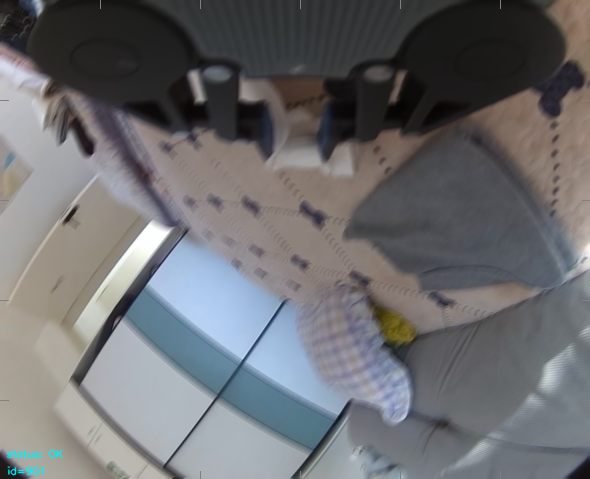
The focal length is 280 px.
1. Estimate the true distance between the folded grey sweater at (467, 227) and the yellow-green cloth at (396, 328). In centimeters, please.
51
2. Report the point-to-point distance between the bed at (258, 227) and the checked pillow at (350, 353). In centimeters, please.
43
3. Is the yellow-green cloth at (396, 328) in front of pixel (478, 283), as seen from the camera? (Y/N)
N
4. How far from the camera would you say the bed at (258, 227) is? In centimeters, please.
77
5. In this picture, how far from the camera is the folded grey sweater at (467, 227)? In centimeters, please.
28
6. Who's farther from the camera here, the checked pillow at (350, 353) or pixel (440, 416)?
checked pillow at (350, 353)
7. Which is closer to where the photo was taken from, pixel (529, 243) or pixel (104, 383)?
pixel (529, 243)
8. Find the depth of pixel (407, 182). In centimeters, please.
30
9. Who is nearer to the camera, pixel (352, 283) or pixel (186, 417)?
pixel (352, 283)
